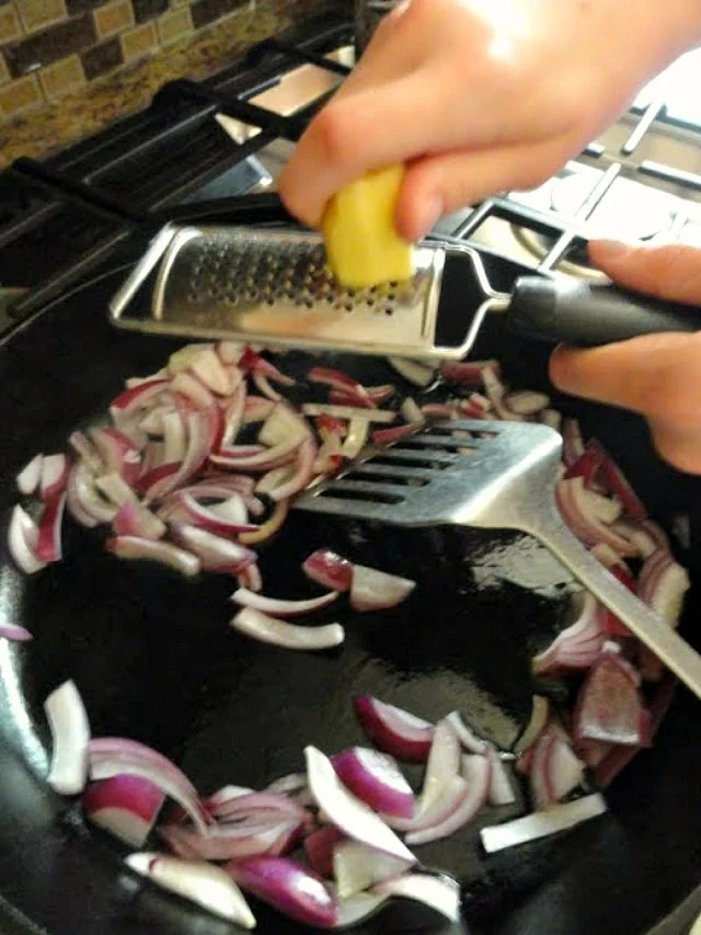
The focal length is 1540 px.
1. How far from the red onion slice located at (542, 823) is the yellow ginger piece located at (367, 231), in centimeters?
21.6 centimetres.
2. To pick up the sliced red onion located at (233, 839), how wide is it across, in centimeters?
1.3 centimetres.
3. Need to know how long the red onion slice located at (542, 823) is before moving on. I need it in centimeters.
4.6 centimetres.
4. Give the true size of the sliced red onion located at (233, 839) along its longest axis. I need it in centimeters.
4.6 centimetres.
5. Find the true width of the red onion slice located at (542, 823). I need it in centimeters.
0.9 centimetres.
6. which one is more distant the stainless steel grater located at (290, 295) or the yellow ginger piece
The stainless steel grater.
